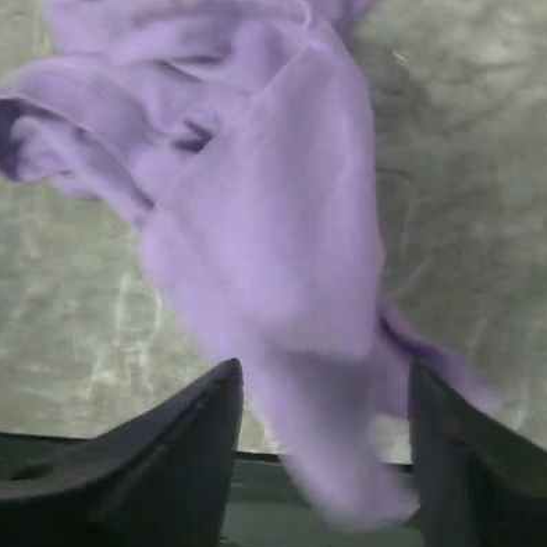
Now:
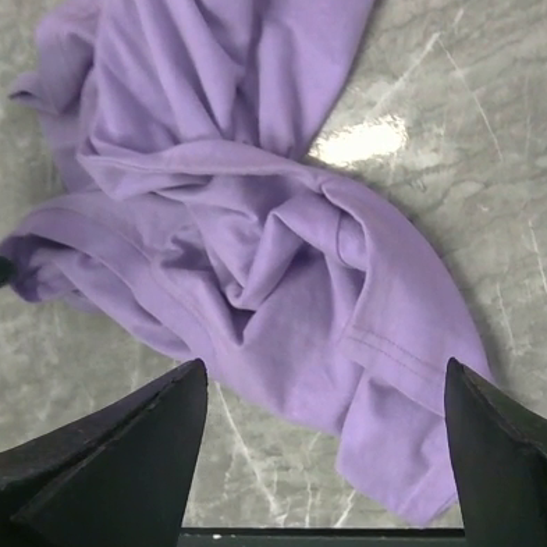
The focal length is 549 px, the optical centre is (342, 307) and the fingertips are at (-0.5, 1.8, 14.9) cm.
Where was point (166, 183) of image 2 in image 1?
[178, 50]
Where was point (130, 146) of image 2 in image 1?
out of view
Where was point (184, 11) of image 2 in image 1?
out of view
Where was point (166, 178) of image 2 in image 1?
[178, 40]
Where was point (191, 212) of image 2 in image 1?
[208, 91]
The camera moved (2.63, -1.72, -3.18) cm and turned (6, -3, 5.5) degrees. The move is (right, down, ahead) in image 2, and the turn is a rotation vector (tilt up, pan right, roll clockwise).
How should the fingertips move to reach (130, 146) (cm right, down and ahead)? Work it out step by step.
Match in image 1: out of view, so can't triangulate
Estimated depth ~ 29.3 cm
Right of the camera = (x - centre x) * depth / focal length = (130 - 342) * 29.3 / 549 = -11.3 cm
Down from the camera = (y - centre y) * depth / focal length = (146 - 307) * 29.3 / 549 = -8.6 cm
From the fingertips = (right, down, depth) - fingertips = (-11.3, -8.6, 29.3) - (-0.5, 1.8, 14.9) = (-10.8, -10.4, 14.4) cm
Would the fingertips close on that exact spot? no
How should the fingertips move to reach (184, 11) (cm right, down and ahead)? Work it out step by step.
Match in image 1: out of view, so can't triangulate
Estimated depth ~ 25.8 cm
Right of the camera ~ -7.5 cm
Down from the camera ~ -14.1 cm
From the fingertips = (right, down, depth) - fingertips = (-7.5, -14.1, 25.8) - (-0.5, 1.8, 14.9) = (-7.0, -15.9, 10.9) cm
Would the fingertips close on that exact spot? no
